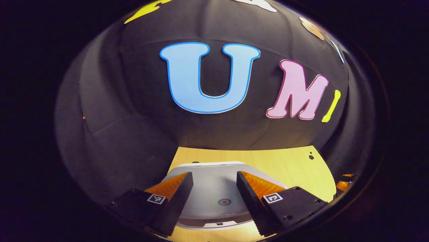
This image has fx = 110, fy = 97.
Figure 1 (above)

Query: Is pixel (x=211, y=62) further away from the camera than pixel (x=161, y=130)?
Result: No
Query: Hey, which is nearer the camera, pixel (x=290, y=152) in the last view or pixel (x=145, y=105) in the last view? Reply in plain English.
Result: Of pixel (x=290, y=152) in the last view and pixel (x=145, y=105) in the last view, the shallower in depth is pixel (x=145, y=105) in the last view.
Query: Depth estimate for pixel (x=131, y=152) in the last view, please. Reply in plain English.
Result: Pixel (x=131, y=152) in the last view lies at roughly 0.49 meters from the camera.
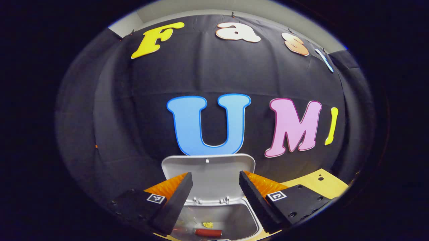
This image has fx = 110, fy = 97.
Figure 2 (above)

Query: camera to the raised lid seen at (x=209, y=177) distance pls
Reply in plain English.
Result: In camera coordinates, the raised lid seen at (x=209, y=177) has a depth of 0.21 meters.
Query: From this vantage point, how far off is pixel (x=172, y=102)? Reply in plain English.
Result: The camera is separated from pixel (x=172, y=102) by 0.41 meters.
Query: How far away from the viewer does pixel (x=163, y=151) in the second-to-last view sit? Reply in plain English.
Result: The photo places pixel (x=163, y=151) in the second-to-last view at a depth of 0.63 meters.
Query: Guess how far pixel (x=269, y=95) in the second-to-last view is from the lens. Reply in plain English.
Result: The distance between the lens and pixel (x=269, y=95) in the second-to-last view is 0.38 meters.
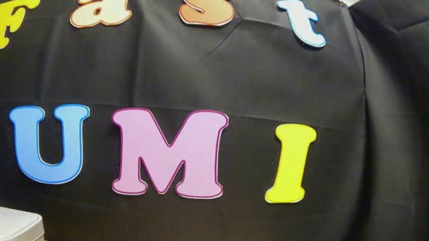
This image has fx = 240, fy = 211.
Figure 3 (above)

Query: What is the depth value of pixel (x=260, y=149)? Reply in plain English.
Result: The camera sees pixel (x=260, y=149) at a depth of 0.75 meters.
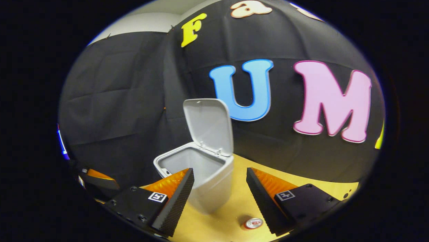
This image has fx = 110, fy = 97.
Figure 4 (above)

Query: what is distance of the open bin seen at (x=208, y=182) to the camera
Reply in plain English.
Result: The camera's distance to the open bin seen at (x=208, y=182) comes out to 0.24 meters.
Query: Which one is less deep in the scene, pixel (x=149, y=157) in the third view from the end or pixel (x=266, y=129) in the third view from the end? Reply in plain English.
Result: Of pixel (x=149, y=157) in the third view from the end and pixel (x=266, y=129) in the third view from the end, the camera is closer to pixel (x=266, y=129) in the third view from the end.
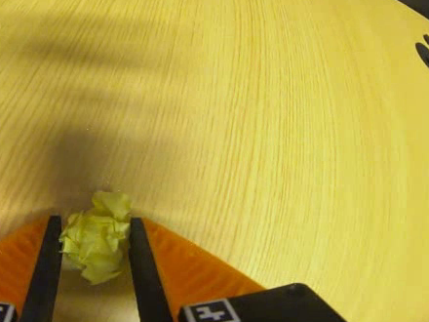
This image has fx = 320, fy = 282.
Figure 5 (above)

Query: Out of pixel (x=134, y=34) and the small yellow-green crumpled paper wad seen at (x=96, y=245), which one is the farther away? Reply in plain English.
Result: For pixel (x=134, y=34) versus the small yellow-green crumpled paper wad seen at (x=96, y=245), the deeper object is pixel (x=134, y=34).
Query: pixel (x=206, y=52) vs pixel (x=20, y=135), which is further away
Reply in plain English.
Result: When pixel (x=206, y=52) and pixel (x=20, y=135) are compared by camera distance, the farther is pixel (x=206, y=52).
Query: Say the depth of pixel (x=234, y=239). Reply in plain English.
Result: The scene depth at pixel (x=234, y=239) is 0.18 meters.
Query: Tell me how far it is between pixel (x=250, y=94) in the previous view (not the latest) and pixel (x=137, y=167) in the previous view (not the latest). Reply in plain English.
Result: The direct distance between pixel (x=250, y=94) in the previous view (not the latest) and pixel (x=137, y=167) in the previous view (not the latest) works out to 1.12 meters.
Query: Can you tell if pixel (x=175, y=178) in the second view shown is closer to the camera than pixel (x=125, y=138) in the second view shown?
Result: Yes
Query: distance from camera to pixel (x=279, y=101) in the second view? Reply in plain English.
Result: Seen from the camera, pixel (x=279, y=101) in the second view lies at a depth of 0.39 meters.
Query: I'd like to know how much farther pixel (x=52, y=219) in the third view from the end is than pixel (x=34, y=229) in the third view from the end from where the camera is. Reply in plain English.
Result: Subtracting the depth of pixel (x=34, y=229) in the third view from the end from that of pixel (x=52, y=219) in the third view from the end gives 0.28 meters.
